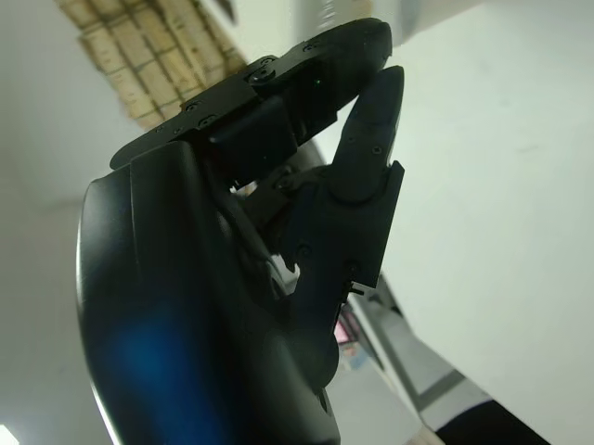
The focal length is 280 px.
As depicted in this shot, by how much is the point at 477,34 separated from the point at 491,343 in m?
0.43

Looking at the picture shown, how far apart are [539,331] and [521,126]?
25.3 cm

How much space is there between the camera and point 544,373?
0.34 metres

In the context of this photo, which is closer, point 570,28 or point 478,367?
point 570,28

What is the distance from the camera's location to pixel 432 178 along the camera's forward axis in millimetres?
348

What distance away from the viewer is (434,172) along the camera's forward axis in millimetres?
339

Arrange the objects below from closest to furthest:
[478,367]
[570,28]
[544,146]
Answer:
[570,28]
[544,146]
[478,367]

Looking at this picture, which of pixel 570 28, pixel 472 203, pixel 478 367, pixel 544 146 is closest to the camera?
pixel 570 28

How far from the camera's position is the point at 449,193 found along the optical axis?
333mm

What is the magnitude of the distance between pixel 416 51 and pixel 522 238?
0.707 ft

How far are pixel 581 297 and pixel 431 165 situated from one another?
19.1 cm

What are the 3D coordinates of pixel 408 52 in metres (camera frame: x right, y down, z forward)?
(0.122, -0.166, 0.281)

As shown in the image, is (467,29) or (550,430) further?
(550,430)

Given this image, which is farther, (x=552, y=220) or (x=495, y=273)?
(x=495, y=273)

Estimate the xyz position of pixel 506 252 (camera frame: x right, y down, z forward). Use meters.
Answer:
(0.240, 0.042, 0.304)

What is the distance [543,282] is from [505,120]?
17.4cm

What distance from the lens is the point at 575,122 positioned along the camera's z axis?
0.19m

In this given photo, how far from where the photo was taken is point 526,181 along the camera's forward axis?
0.790ft

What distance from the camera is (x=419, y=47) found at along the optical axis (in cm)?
26.6

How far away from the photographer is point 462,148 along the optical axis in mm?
284

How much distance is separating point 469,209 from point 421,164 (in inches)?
3.02

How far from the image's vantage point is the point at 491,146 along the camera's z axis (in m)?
0.25

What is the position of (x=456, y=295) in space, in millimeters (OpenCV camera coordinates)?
(269, 130, 443)
